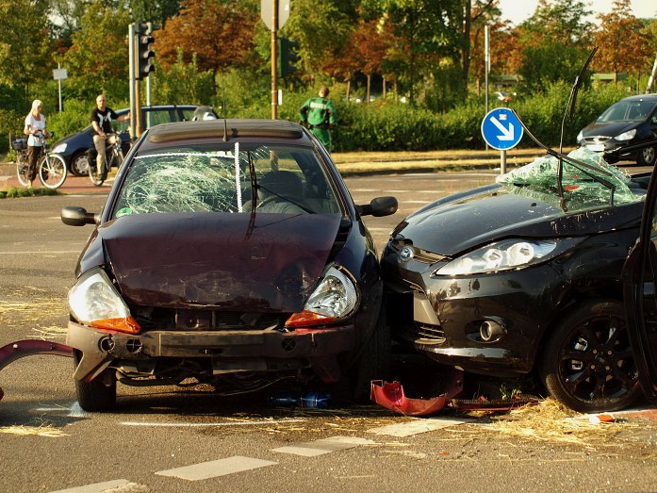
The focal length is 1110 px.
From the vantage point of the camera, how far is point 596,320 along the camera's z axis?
591 cm

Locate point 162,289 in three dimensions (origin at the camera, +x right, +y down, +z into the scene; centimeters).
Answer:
(-86, 22, 574)

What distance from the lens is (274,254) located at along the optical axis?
19.6ft

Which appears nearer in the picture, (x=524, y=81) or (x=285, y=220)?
(x=285, y=220)

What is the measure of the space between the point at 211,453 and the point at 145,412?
980 mm

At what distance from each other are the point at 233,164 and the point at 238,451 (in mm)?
2468

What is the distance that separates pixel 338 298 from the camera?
19.3 ft

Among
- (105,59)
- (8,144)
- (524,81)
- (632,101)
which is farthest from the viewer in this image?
(105,59)

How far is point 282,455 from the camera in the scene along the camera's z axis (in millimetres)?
5238

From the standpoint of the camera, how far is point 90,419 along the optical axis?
5.99 metres

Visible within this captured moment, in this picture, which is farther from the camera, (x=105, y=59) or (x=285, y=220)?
(x=105, y=59)

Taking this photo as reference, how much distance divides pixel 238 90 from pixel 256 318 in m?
38.4

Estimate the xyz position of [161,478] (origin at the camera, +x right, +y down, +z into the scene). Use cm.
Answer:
(-73, 102, 487)

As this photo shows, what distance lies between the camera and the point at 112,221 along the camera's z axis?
6669mm

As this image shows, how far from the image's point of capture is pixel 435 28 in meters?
43.0

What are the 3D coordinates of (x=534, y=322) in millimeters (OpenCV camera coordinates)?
(1097, 406, 5874)

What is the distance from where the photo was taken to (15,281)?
11.1 m

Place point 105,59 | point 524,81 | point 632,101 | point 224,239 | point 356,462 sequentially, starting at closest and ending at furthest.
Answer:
point 356,462, point 224,239, point 632,101, point 524,81, point 105,59

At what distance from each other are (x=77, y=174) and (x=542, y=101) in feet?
66.9

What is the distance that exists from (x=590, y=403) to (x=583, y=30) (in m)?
59.3

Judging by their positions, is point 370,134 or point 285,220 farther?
point 370,134

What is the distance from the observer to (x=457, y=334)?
6.00 m

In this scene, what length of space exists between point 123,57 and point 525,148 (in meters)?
24.8
